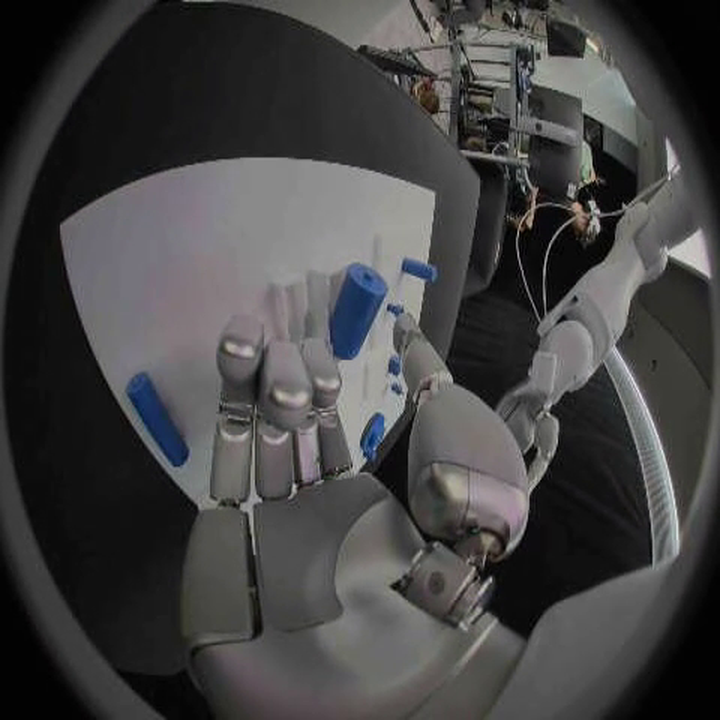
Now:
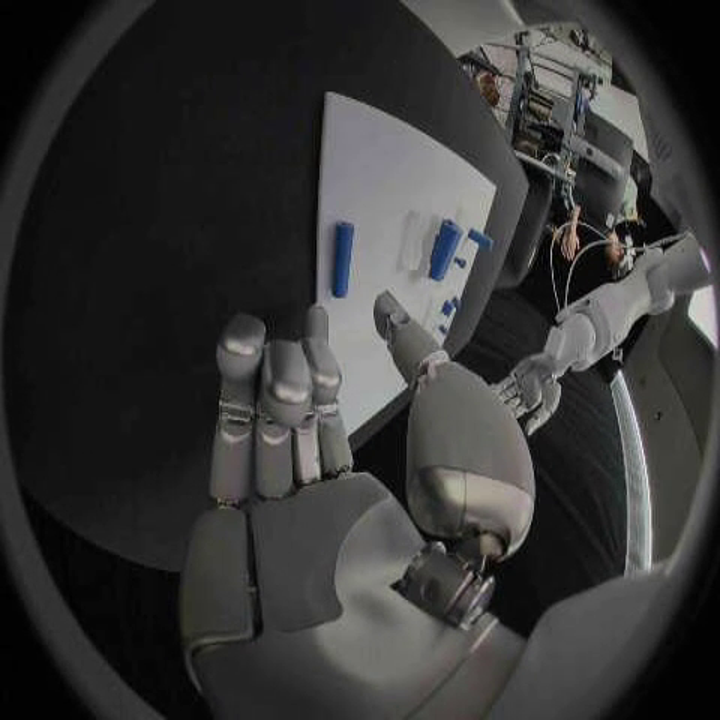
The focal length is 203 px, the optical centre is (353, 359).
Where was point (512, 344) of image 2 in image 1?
[492, 346]
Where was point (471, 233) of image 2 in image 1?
[407, 267]
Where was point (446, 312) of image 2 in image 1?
[393, 371]
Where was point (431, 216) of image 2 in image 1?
[319, 280]
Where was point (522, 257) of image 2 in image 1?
[488, 257]
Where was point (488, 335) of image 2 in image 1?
[466, 345]
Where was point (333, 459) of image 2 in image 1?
moved
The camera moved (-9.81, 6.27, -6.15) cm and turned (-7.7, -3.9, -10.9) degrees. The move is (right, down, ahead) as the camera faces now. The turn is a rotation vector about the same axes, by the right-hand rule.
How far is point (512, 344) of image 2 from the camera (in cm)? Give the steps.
Same point in image 1: (492, 346)
Lens distortion: too large to triangulate
Depth: about 153.3 cm
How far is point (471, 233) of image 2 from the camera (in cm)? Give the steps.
Same point in image 1: (407, 267)
Lens distortion: too large to triangulate
Depth: about 27.4 cm
